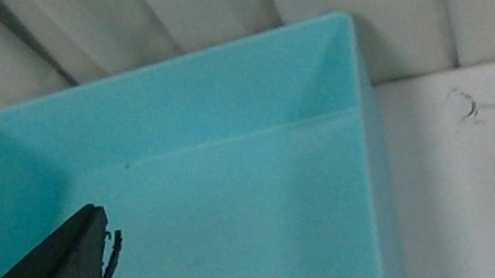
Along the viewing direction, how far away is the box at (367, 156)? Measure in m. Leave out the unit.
0.347

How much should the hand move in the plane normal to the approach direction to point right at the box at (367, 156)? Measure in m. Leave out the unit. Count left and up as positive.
-0.040, -0.145

